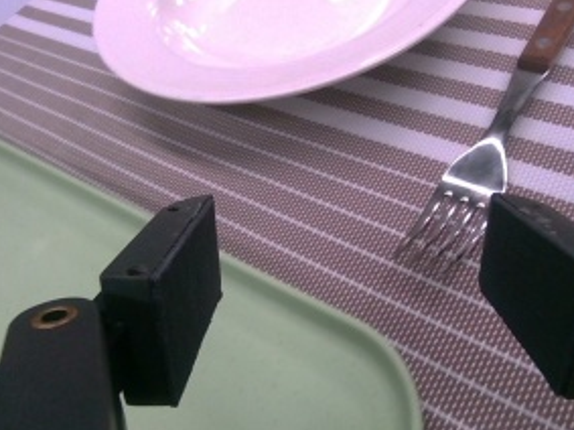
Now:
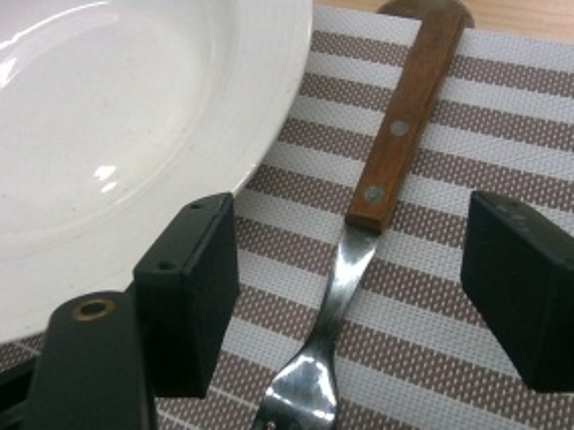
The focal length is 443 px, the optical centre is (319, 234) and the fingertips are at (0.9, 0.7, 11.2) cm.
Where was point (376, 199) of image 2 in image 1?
[545, 46]
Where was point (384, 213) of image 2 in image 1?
[552, 53]
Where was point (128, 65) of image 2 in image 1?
out of view
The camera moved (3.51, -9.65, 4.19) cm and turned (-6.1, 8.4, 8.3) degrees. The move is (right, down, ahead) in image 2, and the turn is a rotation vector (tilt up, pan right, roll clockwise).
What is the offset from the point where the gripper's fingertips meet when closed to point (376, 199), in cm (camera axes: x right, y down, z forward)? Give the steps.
Same point in image 1: (545, 46)
Lens distortion: small
Corrected for the turn = (545, 46) rotated by (6.1, -8.4, -8.3) degrees = (446, -26)
Disparity in y = -26 - 199 = -225 px
Pixels from centre = -26 - 234 = -260 px
Depth = (focal length * move down - pixels from centre * move ahead) / disparity = (443 * (-9.65) - (-260) * 4.19) / (-225) = (-4274.95 - (-1089.4)) / (-225) = -3185.55 / (-225) = 14.2 cm
Right of the camera = (x - centre x) * depth / focal length = (376 - 319) * 14.2 / 443 = 1.8 cm
Down from the camera = (y - centre y) * depth / focal length = (199 - 234) * 14.2 / 443 = -1.1 cm
From the fingertips = (right, down, depth) - fingertips = (1.8, -1.1, 14.2) - (0.9, 0.7, 11.2) = (0.9, -1.8, 3.0) cm
Between the fingers? no
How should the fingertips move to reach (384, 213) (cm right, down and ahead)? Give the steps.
Same point in image 1: (552, 53)
Lens distortion: small
Corrected for the turn = (552, 53) rotated by (6.1, -8.4, -8.3) degrees = (454, -19)
Disparity in y = -19 - 213 = -232 px
Pixels from centre = -19 - 234 = -253 px
Depth = (focal length * move down - pixels from centre * move ahead) / disparity = (443 * (-9.65) - (-253) * 4.19) / (-232) = (-4274.95 - (-1060.07)) / (-232) = -3214.88 / (-232) = 13.9 cm
Right of the camera = (x - centre x) * depth / focal length = (384 - 319) * 13.9 / 443 = 2.0 cm
Down from the camera = (y - centre y) * depth / focal length = (213 - 234) * 13.9 / 443 = -0.7 cm
From the fingertips = (right, down, depth) - fingertips = (2.0, -0.7, 13.9) - (0.9, 0.7, 11.2) = (1.1, -1.4, 2.7) cm
Between the fingers? no
